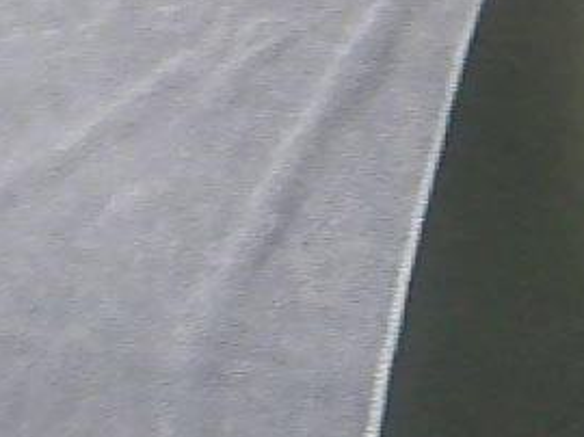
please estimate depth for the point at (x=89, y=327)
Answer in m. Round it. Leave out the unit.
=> 0.44
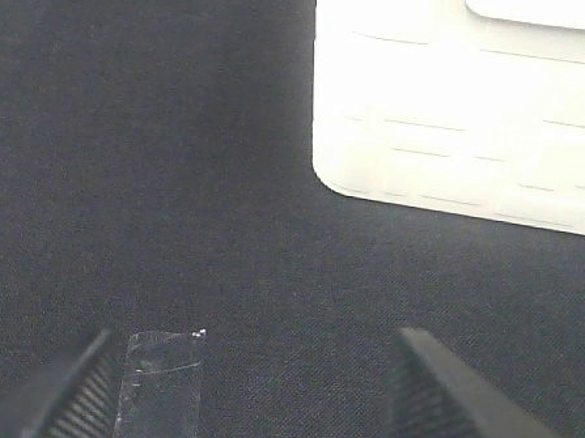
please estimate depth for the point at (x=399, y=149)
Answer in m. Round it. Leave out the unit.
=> 0.40
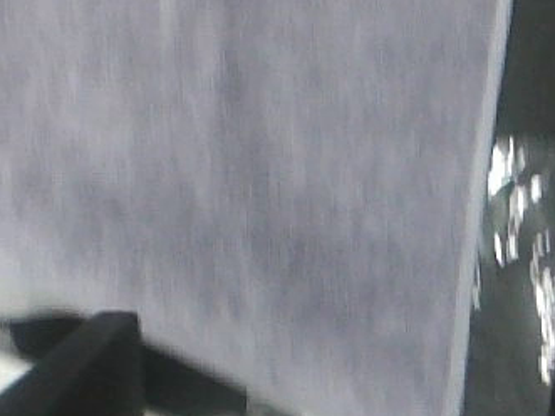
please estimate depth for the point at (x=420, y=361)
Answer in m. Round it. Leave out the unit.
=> 0.29
